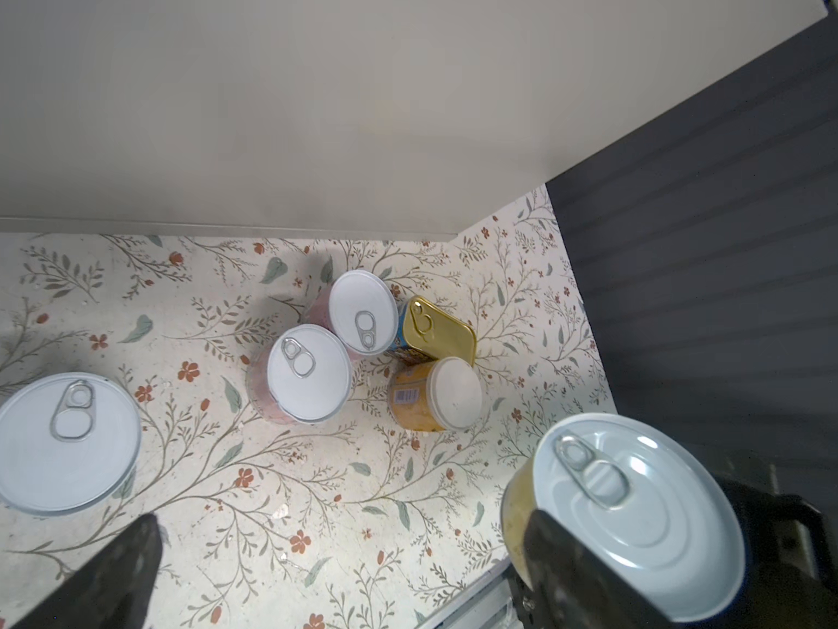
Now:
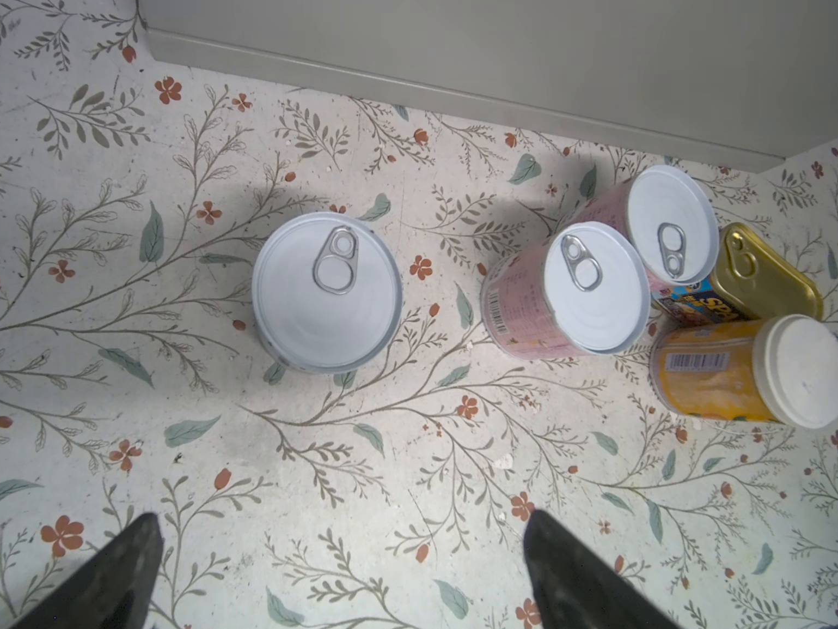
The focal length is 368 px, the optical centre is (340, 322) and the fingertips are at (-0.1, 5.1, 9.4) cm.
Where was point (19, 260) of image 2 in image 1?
out of view
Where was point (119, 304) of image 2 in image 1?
out of view
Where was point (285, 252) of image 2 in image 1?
[18, 418]
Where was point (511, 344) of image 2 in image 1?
[270, 418]
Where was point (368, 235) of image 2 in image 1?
[106, 381]
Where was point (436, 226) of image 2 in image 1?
[199, 333]
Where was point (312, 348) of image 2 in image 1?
[56, 495]
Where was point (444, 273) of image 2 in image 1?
[210, 371]
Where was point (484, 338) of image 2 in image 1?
[253, 415]
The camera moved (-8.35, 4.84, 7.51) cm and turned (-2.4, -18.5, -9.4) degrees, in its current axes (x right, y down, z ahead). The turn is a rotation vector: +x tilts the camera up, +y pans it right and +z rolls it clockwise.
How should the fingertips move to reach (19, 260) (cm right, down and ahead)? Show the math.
In image 1: out of view, so can't triangulate
Estimated depth ≈ 20.4 cm
Right of the camera ≈ -17.9 cm
Down from the camera ≈ -3.2 cm
From the fingertips = (right, down, depth) - fingertips = (-17.9, -3.2, 20.4) - (-0.1, 5.1, 9.4) = (-17.8, -8.3, 11.0) cm
Between the fingers? no
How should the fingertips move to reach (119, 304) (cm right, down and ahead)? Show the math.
In image 1: out of view, so can't triangulate
Estimated depth ≈ 21.3 cm
Right of the camera = (x - centre x) * depth / focal length = (119 - 340) * 21.3 / 368 = -12.8 cm
Down from the camera = (y - centre y) * depth / focal length = (304 - 322) * 21.3 / 368 = -1.0 cm
From the fingertips = (right, down, depth) - fingertips = (-12.8, -1.0, 21.3) - (-0.1, 5.1, 9.4) = (-12.7, -6.1, 11.9) cm
Between the fingers? no
